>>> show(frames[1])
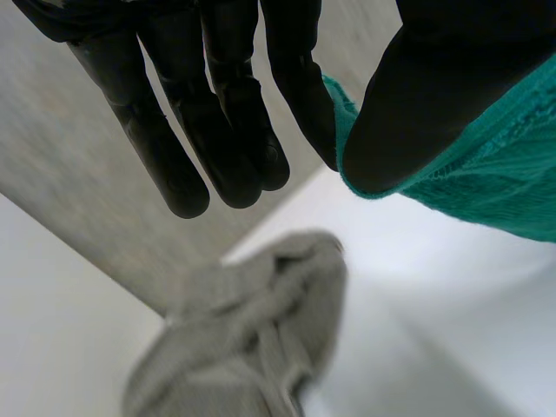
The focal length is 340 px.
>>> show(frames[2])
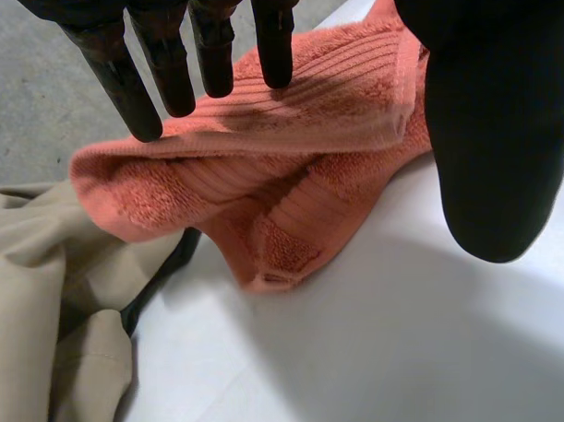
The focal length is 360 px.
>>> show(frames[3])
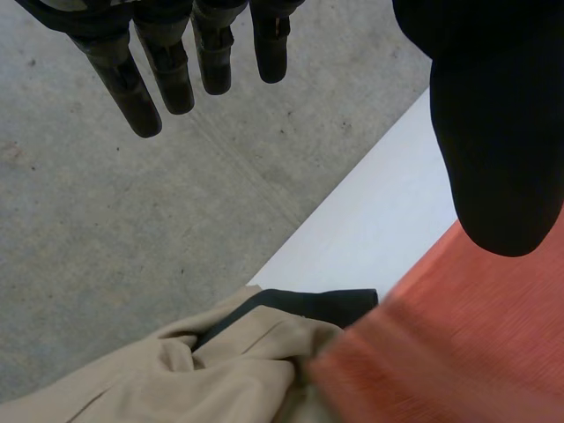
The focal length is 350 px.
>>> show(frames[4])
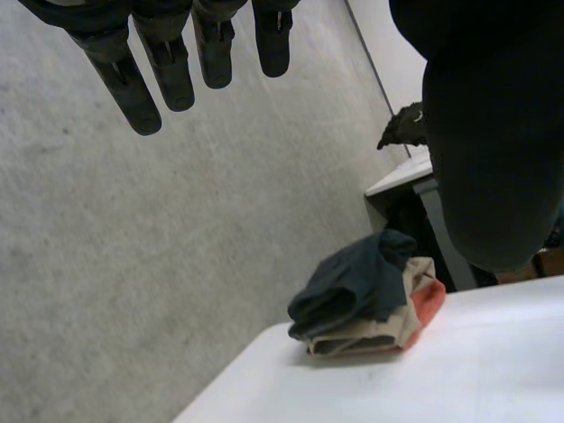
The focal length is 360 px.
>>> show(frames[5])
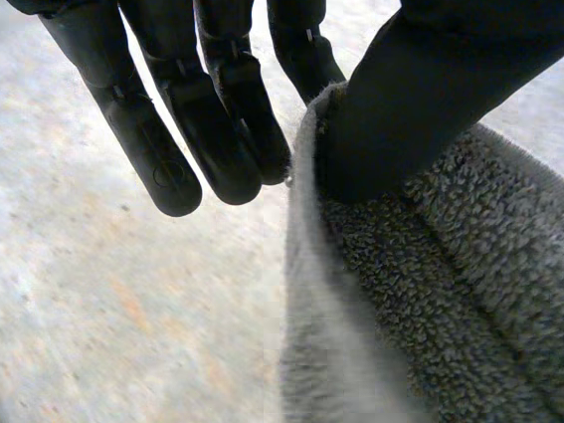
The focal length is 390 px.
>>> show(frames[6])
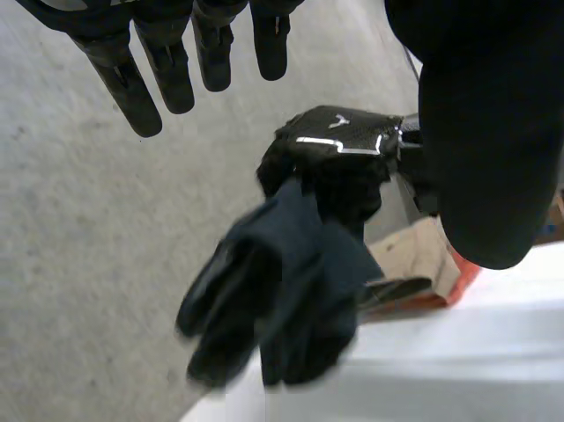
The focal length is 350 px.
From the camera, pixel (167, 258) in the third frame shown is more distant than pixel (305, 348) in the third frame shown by 13.7 in.
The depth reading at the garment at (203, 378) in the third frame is 8.4 in.
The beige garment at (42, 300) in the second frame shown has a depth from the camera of 6.7 in.
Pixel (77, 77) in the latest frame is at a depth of 26.1 in.
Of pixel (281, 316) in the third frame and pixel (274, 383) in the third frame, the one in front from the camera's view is pixel (274, 383) in the third frame.
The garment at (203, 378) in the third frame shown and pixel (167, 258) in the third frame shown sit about 15.9 in from each other.
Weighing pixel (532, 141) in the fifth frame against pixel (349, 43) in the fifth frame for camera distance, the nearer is pixel (532, 141) in the fifth frame.
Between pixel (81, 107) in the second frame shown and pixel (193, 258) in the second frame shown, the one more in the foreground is pixel (193, 258) in the second frame shown.
